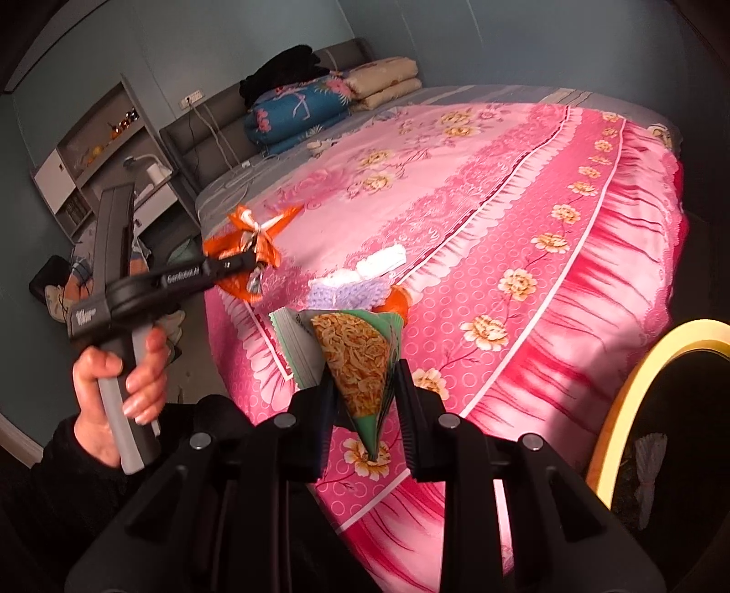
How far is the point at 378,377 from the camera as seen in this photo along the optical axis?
10.5 cm

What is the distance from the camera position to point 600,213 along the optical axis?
317 mm

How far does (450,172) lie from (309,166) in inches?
23.43

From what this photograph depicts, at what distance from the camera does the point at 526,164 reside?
463mm

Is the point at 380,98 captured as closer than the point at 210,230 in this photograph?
No

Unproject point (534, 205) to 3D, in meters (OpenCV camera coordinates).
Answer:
(0.277, -0.150, 0.390)

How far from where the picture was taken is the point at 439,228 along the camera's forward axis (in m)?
0.44

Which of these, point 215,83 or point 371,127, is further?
point 215,83

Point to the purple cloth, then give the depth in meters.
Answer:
(346, 292), 0.346 meters

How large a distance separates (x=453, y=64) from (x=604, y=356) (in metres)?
2.06

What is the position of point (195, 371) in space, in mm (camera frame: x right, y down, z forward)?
(-836, 368, 1140)

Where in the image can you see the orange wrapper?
[255, 228]

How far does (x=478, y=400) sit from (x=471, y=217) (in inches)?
12.17

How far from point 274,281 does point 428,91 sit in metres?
1.87

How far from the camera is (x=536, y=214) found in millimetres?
374

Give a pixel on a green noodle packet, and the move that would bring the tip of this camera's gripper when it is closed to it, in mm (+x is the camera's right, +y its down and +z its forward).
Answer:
[360, 360], offset (-4, -11, -20)

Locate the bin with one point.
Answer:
(642,368)

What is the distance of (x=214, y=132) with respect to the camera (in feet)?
5.04

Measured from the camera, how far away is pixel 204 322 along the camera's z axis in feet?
4.52

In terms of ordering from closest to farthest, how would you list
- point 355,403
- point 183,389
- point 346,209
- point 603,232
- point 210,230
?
point 355,403
point 603,232
point 346,209
point 210,230
point 183,389

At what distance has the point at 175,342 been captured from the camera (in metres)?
1.33
